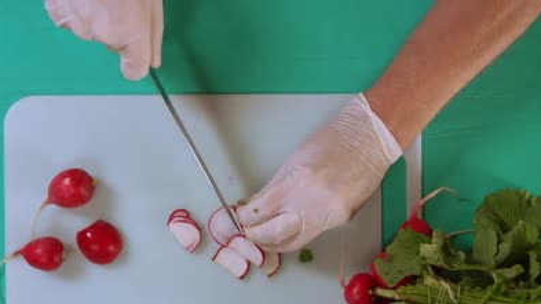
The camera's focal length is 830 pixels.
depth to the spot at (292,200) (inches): 29
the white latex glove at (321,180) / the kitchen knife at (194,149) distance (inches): 5
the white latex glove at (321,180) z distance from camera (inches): 29
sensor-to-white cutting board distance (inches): 31
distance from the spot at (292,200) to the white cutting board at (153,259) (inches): 6
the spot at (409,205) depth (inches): 32
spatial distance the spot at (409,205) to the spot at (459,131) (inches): 3
